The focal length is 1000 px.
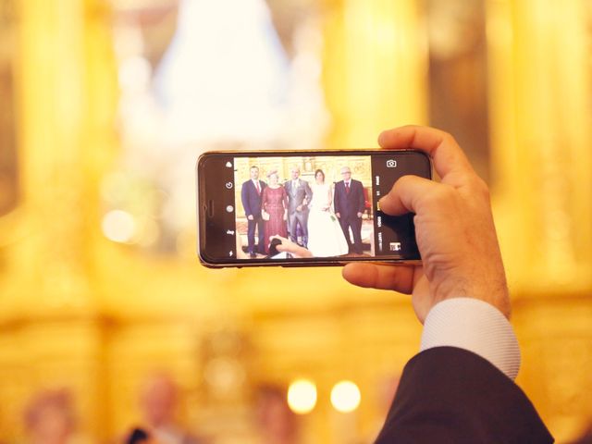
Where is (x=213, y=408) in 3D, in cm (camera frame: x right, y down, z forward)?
(-63, 141, 759)

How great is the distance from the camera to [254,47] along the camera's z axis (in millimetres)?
8164

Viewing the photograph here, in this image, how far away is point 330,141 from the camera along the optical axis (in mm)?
8102

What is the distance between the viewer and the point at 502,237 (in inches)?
309

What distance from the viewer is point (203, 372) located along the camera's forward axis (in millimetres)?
7602

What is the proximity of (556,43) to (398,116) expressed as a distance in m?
1.32

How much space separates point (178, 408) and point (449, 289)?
6.57 metres

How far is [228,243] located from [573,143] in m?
6.36

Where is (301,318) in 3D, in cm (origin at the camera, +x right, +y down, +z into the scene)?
(4, 76, 790)

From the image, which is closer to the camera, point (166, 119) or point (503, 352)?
point (503, 352)

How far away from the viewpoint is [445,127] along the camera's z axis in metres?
7.81

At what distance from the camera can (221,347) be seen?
24.8 ft

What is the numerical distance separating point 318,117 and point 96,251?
208cm

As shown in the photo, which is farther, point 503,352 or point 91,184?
point 91,184

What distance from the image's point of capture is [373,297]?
7465 millimetres

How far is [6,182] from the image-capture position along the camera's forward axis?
25.9 feet

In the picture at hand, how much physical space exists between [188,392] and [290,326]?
3.11ft

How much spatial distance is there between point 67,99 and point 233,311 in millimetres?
2158

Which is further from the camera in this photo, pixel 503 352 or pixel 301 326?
pixel 301 326

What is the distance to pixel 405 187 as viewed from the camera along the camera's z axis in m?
1.28

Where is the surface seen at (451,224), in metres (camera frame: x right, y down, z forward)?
(0.19, 0.00, 1.20)
